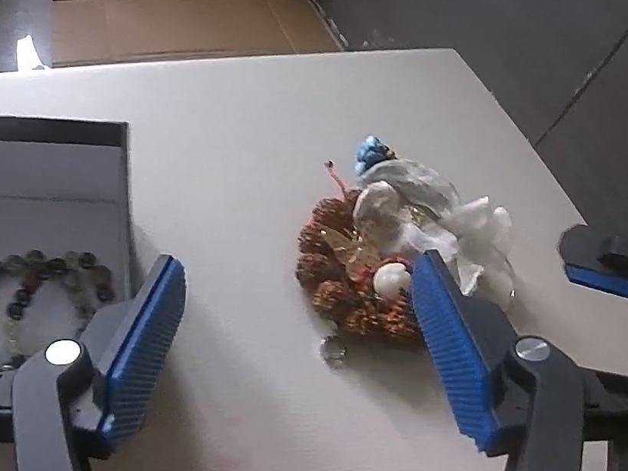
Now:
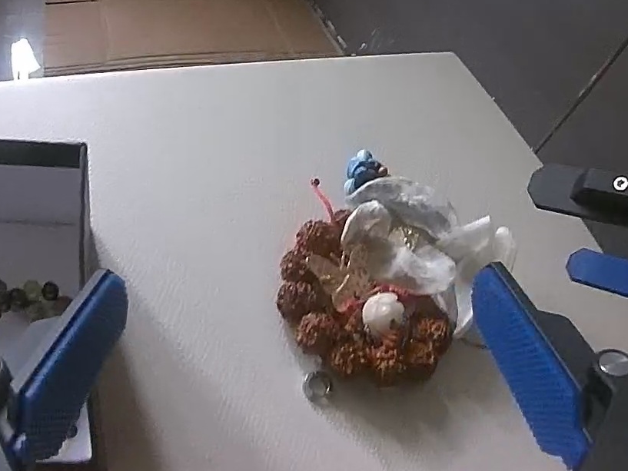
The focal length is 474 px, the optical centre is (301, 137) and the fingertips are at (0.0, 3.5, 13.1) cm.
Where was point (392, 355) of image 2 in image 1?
[401, 319]
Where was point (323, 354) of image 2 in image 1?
[339, 318]
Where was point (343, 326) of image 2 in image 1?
[357, 292]
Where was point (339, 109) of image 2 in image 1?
[348, 100]
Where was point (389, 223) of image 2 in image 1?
[396, 202]
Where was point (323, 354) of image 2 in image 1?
[338, 319]
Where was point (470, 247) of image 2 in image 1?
[470, 225]
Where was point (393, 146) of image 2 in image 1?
[399, 133]
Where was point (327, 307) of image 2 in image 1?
[341, 276]
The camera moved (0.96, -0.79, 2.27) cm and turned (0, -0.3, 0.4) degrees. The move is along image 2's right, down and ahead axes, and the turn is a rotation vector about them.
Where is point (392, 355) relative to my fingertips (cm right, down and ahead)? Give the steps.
Match in image 1: (401, 319)
Lens distortion: too large to triangulate
Estimated depth ~ 18.3 cm
Right of the camera ~ 3.9 cm
Down from the camera ~ 9.3 cm
Offset = (right, down, depth) - fingertips = (3.9, 9.3, 18.3) - (0.0, 3.5, 13.1) = (3.9, 5.8, 5.2) cm
If I closed now, would that point be between the fingertips? no
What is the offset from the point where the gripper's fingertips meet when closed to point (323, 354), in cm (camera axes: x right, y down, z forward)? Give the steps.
Match in image 1: (339, 318)
Lens distortion: too large to triangulate
Estimated depth ~ 18.7 cm
Right of the camera ~ 1.0 cm
Down from the camera ~ 9.3 cm
Offset = (right, down, depth) - fingertips = (1.0, 9.3, 18.7) - (0.0, 3.5, 13.1) = (1.0, 5.8, 5.6) cm
If I closed now, would that point be between the fingertips? no
